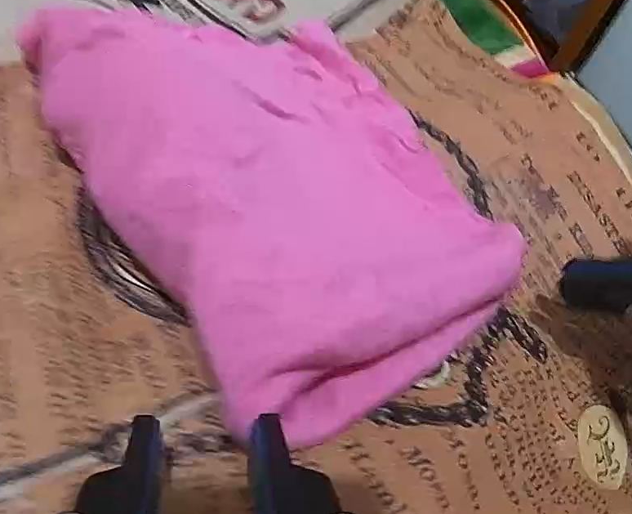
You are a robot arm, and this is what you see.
Point (594, 168) or point (419, 500): which one is nearer the camera? Reply in plain English.
Of point (594, 168) and point (419, 500), the lower depth value goes to point (419, 500).
Measure how far point (456, 45) and the pink garment @ (272, 221) are from each other. Use cm. Reply in plain English.
The straight-line distance between point (456, 45) and the pink garment @ (272, 221) is 29.0 cm.
Let me know the depth of the pink garment @ (272, 221). Use cm. Reply in plain English.
The scene depth at the pink garment @ (272, 221) is 17.5 cm.
does the camera sit more than 58 cm from point (14, 64)
No
How far away from the viewer does point (479, 430) sit, in cm? Reply in plain English.
In camera coordinates, point (479, 430) has a depth of 16.8 cm.
Could you estimate how far point (24, 510) is from the camera, in cm? Reply in plain English.
The range from the camera to point (24, 510) is 10.9 cm.
Tell me the distance between the camera and point (580, 363). Use cm. Reply in plain English.
Measured from the camera, point (580, 363) is 22.3 cm away.
